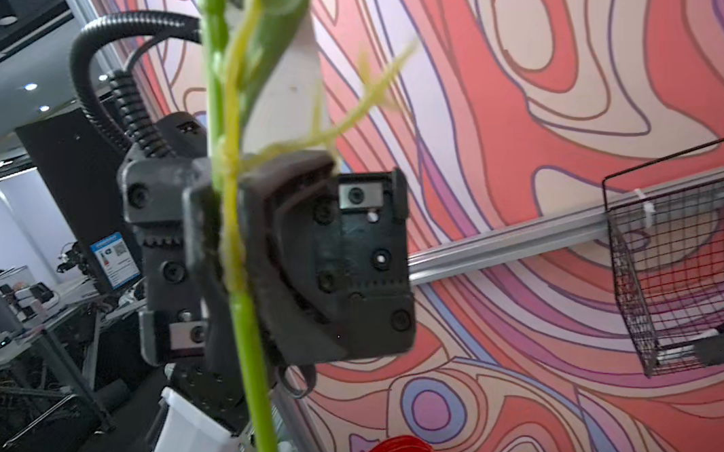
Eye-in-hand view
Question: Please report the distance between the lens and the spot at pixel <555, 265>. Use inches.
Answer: I'd estimate 22.1 inches.

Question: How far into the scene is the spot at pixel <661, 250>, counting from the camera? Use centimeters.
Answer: I'd say 50.9 centimeters.

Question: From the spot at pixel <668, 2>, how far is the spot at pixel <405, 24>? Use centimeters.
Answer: My estimate is 25.0 centimeters.

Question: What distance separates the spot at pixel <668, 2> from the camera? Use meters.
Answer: The depth is 0.455 meters.

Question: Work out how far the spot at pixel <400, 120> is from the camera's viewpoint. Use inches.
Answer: That's 21.5 inches.

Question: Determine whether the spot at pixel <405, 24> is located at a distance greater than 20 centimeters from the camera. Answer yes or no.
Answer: yes

